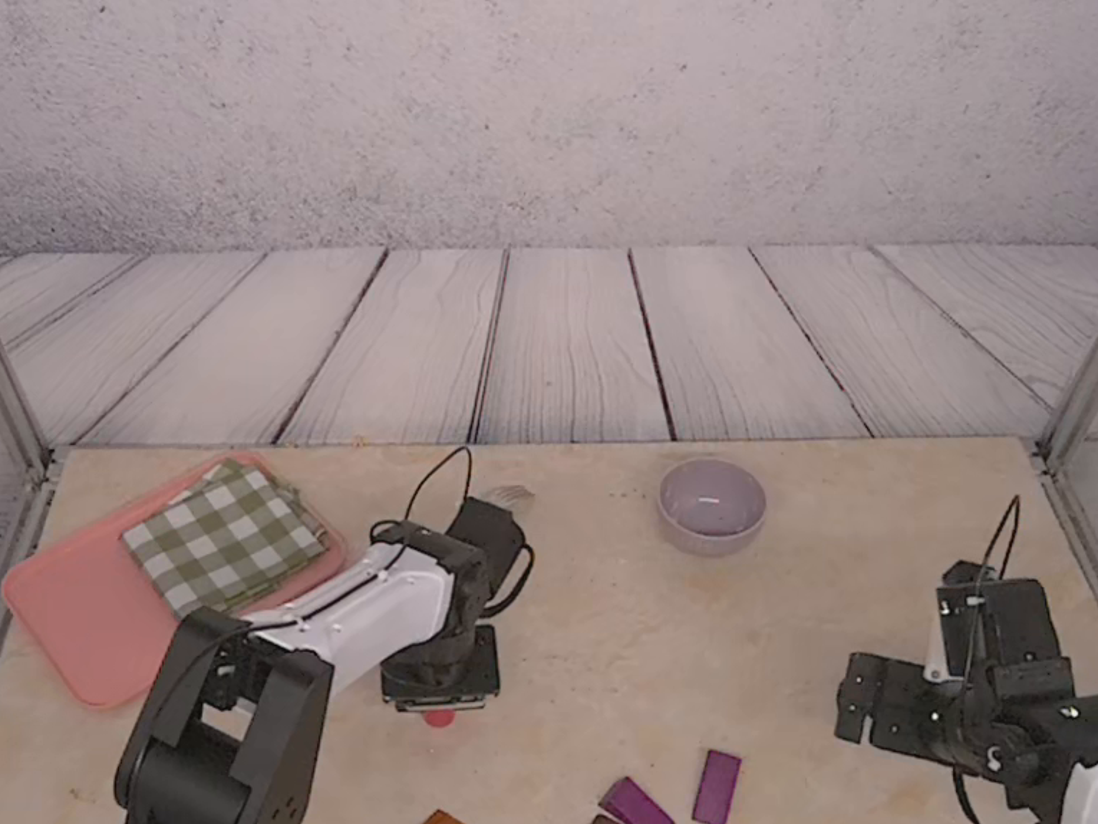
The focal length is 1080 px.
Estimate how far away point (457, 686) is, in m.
0.92
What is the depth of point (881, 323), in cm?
115.4
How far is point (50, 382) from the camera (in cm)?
120.3
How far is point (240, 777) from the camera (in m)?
0.58
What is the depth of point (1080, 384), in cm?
118.9
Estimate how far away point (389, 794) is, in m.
0.96
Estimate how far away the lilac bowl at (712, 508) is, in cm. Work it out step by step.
Real span ≈ 11.7 cm
Edge pixels: (655, 508), (768, 508)
Apparent span = 768 - 655 = 113 px
Distance = focal length * real span / apparent span = 1080 * 11.7 / 113 = 111.8 cm
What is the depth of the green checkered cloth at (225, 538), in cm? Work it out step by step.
Real span ≈ 17.9 cm
Edge pixels: (152, 582), (298, 493)
Apparent span = sqrt((298 - 152)^2 + (582 - 493)^2) = 171 px
Distance = focal length * real span / apparent span = 1080 * 17.9 / 171 = 113.1 cm
